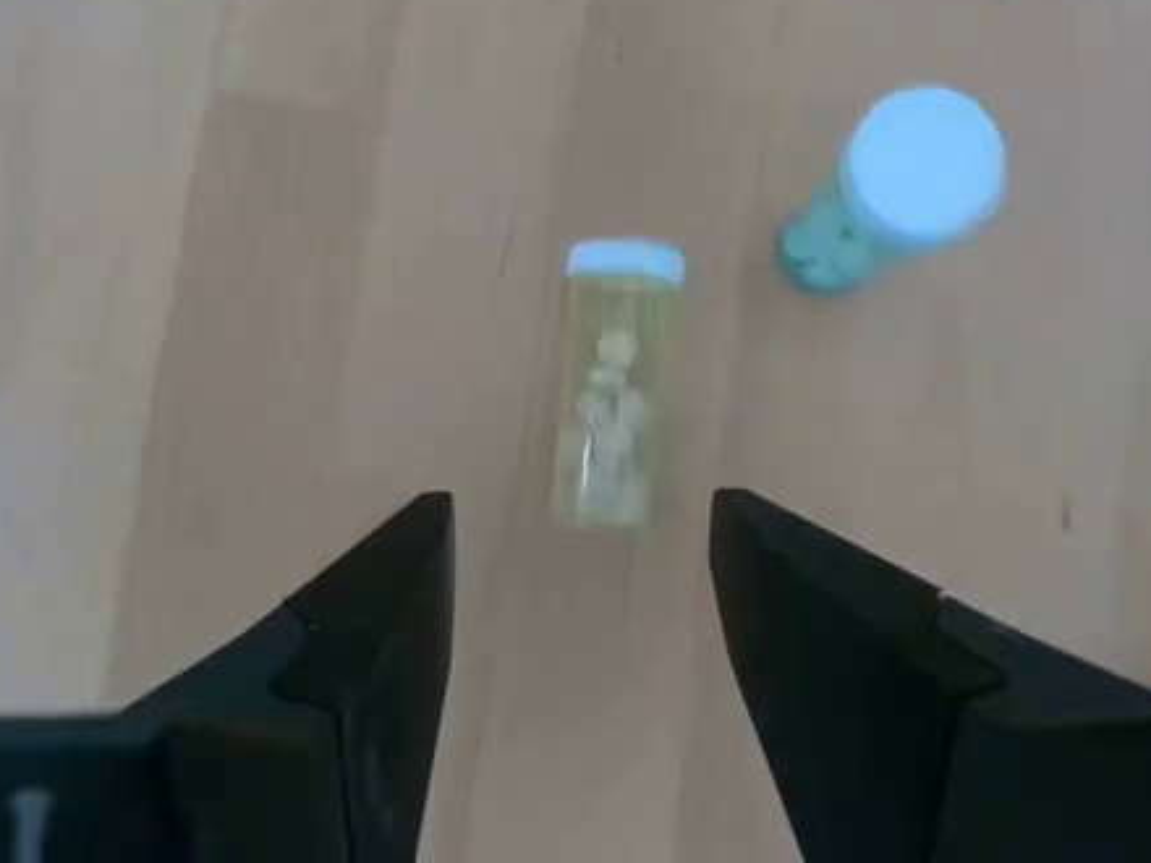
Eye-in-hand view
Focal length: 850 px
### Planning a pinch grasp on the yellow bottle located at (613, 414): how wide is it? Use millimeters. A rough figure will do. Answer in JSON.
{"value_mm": 25}

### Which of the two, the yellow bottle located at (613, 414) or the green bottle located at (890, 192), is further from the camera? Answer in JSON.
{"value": "yellow bottle"}

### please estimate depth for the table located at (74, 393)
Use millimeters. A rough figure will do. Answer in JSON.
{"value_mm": 215}

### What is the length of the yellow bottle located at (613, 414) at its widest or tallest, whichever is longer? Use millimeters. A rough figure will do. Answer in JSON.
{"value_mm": 68}

